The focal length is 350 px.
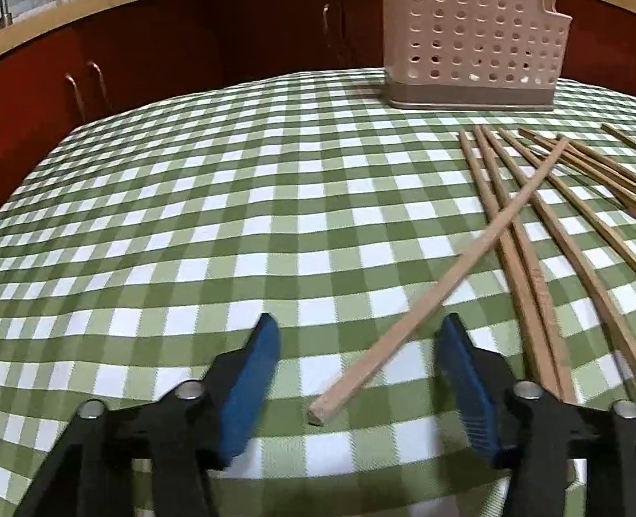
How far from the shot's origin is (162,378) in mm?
123

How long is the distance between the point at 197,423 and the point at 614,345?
15.5cm

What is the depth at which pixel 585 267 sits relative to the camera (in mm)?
131

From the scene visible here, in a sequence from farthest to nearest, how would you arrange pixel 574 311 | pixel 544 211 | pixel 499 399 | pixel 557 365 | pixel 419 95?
pixel 419 95 → pixel 544 211 → pixel 574 311 → pixel 557 365 → pixel 499 399

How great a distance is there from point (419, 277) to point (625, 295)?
10.6 cm

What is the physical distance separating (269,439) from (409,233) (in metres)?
0.115

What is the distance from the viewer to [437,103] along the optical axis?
0.923 ft

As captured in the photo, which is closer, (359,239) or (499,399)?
(499,399)

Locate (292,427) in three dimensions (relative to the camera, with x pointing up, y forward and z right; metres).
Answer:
(-0.056, 0.107, -0.010)

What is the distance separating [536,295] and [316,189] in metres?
0.133

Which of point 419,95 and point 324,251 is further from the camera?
point 419,95

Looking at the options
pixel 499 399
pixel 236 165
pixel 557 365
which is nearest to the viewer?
pixel 499 399

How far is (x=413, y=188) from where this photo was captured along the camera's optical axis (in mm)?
196

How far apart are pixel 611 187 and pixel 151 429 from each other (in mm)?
278

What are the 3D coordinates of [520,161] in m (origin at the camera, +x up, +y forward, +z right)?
(0.068, 0.213, 0.142)

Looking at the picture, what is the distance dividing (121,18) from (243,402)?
71.5cm

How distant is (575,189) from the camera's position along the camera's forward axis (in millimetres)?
184

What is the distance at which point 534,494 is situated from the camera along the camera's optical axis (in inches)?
1.73

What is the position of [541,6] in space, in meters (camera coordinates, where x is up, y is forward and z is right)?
(0.222, 0.204, 0.191)

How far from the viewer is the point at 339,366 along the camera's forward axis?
122 mm

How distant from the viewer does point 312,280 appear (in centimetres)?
15.3

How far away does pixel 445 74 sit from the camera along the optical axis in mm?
261
